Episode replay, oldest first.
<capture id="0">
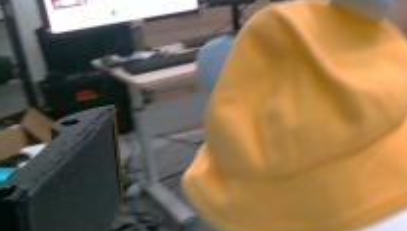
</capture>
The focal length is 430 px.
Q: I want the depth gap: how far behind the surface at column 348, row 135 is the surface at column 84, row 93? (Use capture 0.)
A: Around 250.3 centimetres deeper.
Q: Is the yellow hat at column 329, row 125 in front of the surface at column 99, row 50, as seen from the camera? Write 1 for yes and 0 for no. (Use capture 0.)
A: 1
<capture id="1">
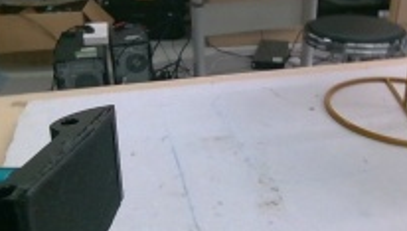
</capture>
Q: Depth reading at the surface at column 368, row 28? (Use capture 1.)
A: 127.6 centimetres, roughly.
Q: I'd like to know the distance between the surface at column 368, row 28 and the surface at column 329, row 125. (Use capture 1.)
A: ~101.2 centimetres
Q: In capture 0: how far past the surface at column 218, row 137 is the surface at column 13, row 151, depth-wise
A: 199.8 centimetres farther.
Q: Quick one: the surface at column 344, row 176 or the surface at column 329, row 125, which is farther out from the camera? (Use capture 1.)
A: The surface at column 329, row 125, it's more distant.
